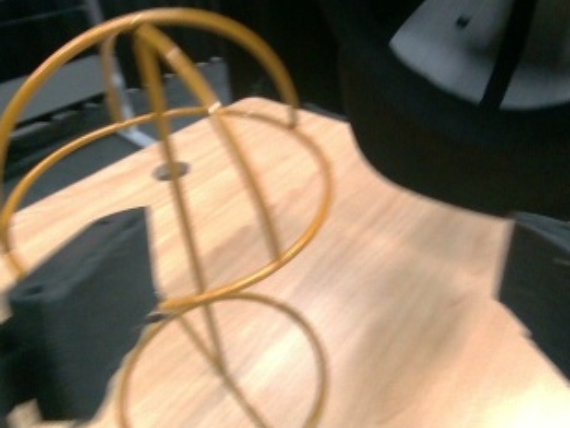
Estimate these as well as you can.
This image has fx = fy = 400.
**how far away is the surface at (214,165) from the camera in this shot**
Roughly 551mm.

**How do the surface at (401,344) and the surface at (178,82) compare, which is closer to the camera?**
The surface at (401,344) sits closer.

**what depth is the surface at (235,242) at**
About 427mm.

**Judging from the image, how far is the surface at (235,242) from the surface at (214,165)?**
Looks like 164mm.

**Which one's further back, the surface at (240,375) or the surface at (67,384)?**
The surface at (240,375), it's more distant.

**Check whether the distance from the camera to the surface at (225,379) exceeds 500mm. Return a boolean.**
False

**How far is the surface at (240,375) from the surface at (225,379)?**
Around 12mm, point to point.

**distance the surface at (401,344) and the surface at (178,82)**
~2372mm

